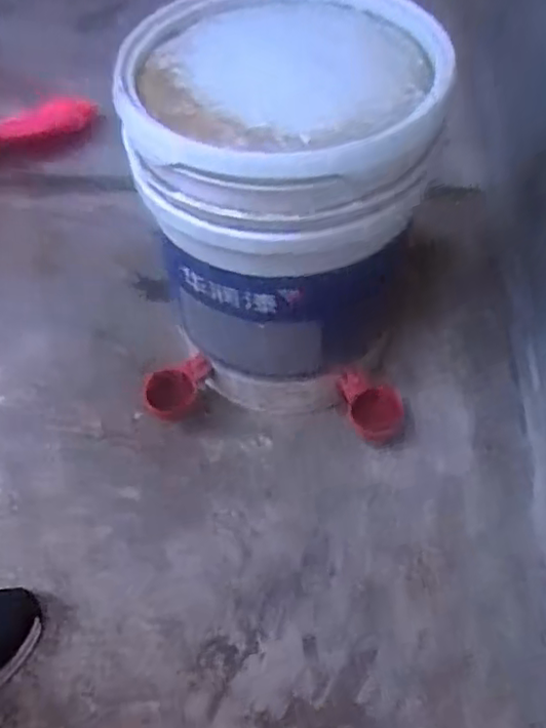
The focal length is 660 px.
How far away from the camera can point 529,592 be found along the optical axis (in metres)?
0.666

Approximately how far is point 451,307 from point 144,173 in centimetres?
46.3

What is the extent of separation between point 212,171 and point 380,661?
0.485 m

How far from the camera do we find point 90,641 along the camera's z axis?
0.648 meters

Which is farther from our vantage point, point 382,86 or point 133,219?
point 133,219

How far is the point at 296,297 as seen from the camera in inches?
25.02

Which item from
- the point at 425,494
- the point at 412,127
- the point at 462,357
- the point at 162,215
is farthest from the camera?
the point at 462,357

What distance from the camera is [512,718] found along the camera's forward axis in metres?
0.603

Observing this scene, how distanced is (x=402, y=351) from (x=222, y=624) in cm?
39.3

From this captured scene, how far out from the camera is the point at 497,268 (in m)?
0.887

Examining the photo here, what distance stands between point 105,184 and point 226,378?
0.492 m

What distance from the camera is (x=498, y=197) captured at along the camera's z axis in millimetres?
1054

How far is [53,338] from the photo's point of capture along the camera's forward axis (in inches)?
35.88

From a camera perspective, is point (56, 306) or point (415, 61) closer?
point (415, 61)

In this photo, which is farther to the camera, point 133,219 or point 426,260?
point 133,219

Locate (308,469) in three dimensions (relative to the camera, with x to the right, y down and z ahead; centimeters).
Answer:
(4.2, 12.6, 78.7)

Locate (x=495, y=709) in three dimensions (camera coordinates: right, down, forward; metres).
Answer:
(0.205, 0.320, 0.610)

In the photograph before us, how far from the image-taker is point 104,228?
1068 millimetres

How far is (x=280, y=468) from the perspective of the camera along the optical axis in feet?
2.591

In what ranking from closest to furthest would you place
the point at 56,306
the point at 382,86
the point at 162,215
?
the point at 162,215, the point at 382,86, the point at 56,306

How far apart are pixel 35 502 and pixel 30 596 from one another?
0.407 feet

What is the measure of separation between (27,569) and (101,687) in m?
0.149

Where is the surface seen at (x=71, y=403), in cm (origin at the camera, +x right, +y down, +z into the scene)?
(-25.8, 5.1, 83.4)
